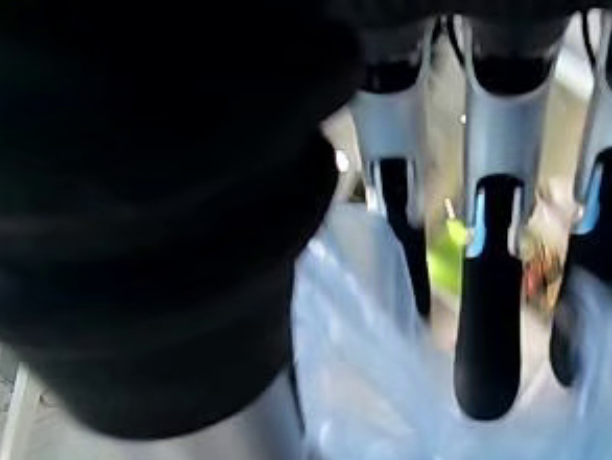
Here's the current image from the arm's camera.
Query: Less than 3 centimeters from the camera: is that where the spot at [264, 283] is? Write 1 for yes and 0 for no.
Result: 0
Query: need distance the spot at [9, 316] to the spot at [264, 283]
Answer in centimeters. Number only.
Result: 3.0
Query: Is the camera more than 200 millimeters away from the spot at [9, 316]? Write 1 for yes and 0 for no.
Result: 0
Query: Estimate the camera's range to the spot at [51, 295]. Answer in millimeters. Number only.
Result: 76
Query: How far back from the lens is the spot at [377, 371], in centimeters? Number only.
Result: 15.9
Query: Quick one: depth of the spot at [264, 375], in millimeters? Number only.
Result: 100
